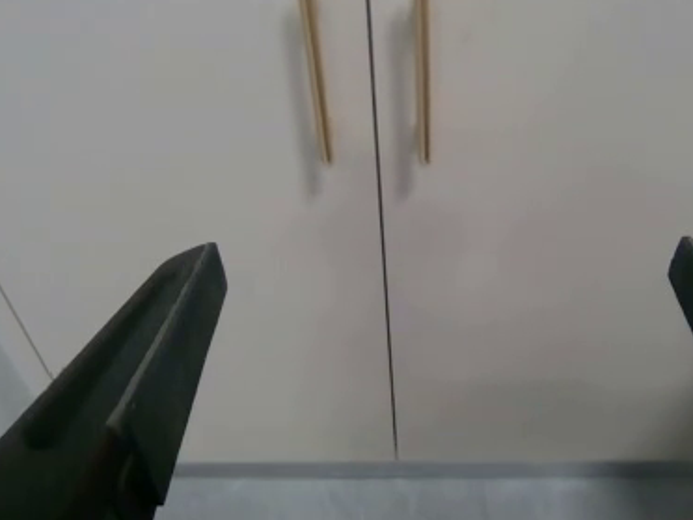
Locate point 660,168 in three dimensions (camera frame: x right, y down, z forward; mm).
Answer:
(276, -81, 515)

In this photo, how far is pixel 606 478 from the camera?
837mm

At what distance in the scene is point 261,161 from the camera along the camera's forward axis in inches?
21.23

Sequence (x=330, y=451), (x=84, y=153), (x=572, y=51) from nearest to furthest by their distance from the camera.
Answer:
(x=572, y=51)
(x=84, y=153)
(x=330, y=451)

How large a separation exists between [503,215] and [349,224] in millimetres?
143

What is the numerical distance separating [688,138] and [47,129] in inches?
21.30

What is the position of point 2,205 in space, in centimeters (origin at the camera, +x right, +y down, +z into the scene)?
(-31.2, -4.8, 58.5)

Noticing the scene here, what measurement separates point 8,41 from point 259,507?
652 millimetres

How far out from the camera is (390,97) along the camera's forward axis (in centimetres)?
49.6

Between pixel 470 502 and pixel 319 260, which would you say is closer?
pixel 319 260

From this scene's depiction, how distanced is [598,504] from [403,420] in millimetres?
330

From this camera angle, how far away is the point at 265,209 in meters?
0.568

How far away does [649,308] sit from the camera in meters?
0.610

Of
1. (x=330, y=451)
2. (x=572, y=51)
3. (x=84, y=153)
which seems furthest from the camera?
(x=330, y=451)

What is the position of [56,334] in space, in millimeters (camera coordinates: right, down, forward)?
(-310, 81, 679)

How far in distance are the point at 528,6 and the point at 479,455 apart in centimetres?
55.4

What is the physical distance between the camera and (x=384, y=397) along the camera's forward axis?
0.716 meters

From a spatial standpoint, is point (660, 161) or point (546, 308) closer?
point (660, 161)

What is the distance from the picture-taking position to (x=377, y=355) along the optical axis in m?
0.673

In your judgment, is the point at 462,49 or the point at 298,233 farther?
the point at 298,233

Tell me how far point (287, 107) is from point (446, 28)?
5.53 inches

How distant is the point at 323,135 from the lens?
505 millimetres

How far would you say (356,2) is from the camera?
454 millimetres
